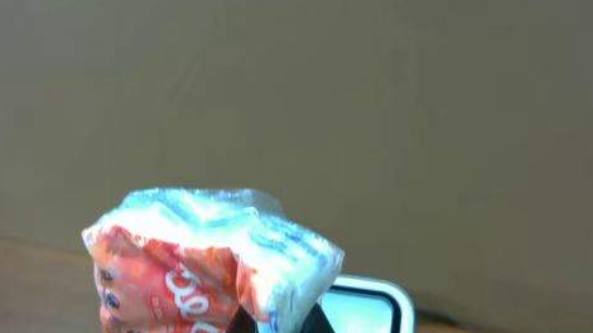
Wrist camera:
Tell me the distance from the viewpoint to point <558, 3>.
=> 212 mm from the camera.
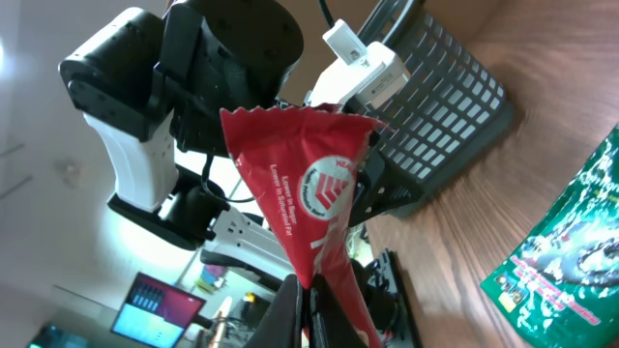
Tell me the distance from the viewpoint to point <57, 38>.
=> 2345 mm from the camera.
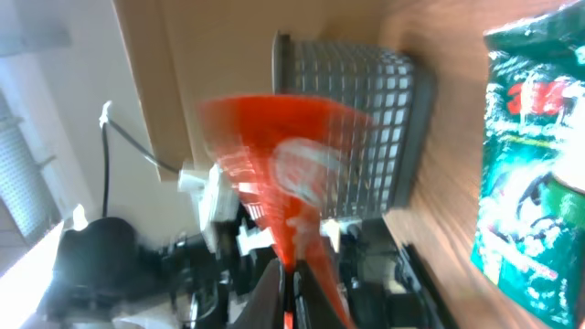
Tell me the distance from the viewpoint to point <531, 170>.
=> 284 mm from the camera.
